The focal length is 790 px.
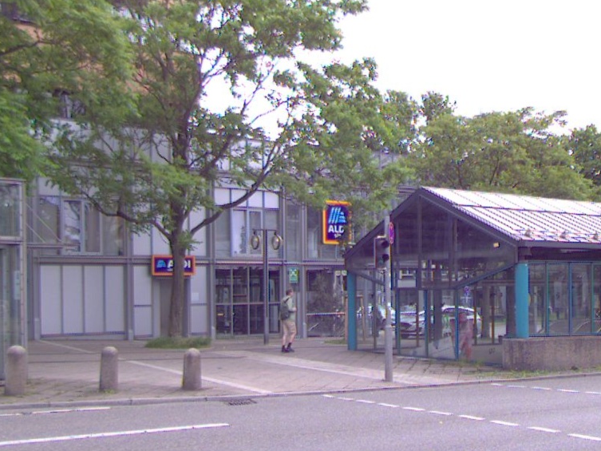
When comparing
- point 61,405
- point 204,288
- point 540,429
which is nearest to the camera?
point 540,429

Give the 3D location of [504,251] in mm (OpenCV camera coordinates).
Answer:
(4977, 606, 18850)

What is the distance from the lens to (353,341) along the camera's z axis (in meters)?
24.0

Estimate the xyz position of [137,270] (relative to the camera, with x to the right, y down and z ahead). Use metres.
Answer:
(-6.12, 1.66, 30.42)

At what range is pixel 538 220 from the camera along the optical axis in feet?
66.5

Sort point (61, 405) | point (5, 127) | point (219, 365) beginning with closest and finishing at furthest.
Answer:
1. point (61, 405)
2. point (5, 127)
3. point (219, 365)

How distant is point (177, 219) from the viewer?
26.3m

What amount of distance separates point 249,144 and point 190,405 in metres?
17.9

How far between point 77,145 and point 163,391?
14110 mm

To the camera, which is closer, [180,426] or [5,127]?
[180,426]

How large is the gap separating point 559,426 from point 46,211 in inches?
929

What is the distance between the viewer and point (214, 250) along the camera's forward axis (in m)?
32.1

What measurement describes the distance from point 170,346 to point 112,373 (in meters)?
7.66

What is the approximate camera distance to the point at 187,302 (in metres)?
31.4

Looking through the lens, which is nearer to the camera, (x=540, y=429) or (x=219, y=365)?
(x=540, y=429)

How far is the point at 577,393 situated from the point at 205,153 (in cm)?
1689

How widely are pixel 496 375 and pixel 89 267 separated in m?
17.7

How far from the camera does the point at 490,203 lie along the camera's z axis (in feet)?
68.0

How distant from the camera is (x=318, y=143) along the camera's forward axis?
28.0m

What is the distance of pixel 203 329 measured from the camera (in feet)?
104

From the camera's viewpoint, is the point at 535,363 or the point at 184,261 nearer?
the point at 535,363

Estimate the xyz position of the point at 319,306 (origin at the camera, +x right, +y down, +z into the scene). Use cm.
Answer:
(96, 385, 3895)

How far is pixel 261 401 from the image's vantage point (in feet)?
40.2
